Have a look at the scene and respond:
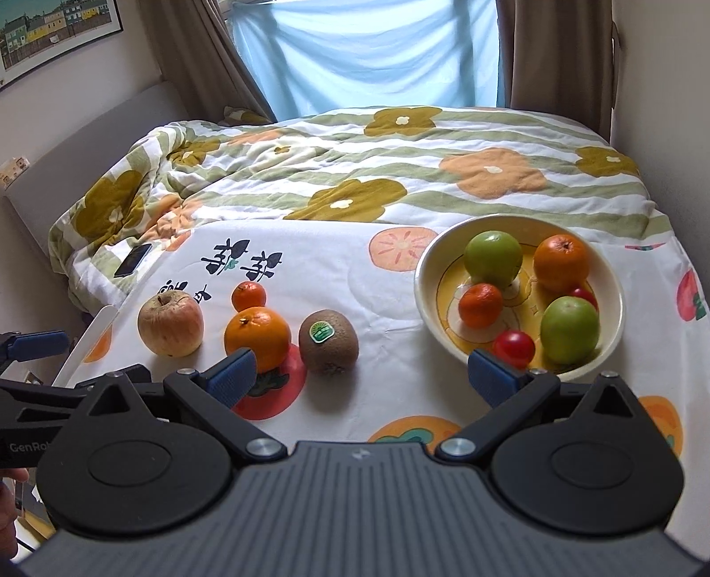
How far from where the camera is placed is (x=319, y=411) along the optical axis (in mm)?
251

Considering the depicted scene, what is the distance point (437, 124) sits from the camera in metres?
1.053

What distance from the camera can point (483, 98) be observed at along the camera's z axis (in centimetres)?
136.0

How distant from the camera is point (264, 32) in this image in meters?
1.323

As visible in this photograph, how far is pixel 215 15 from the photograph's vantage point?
1165 millimetres

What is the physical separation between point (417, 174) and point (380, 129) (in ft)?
1.289

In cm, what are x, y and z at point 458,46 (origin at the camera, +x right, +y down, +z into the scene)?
(45.9, -104.2, 121.2)

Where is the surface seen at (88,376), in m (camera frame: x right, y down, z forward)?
(-0.325, 0.124, 0.283)

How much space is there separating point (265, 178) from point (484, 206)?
2.232 feet

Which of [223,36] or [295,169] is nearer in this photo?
[295,169]

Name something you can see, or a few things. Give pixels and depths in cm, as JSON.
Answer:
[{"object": "white cloth", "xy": [355, 275], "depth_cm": 35.6}, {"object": "fruit-filled bowl", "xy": [428, 284], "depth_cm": 30.0}]

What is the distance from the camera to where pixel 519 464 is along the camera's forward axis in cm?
4.8

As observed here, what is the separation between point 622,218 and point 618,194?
9.7 cm

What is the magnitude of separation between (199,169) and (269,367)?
3.576 feet

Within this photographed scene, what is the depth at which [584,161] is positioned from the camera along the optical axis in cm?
78.4

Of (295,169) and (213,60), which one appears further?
(213,60)

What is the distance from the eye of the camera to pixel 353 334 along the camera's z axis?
0.883 ft

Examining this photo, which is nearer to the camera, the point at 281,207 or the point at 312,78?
the point at 281,207
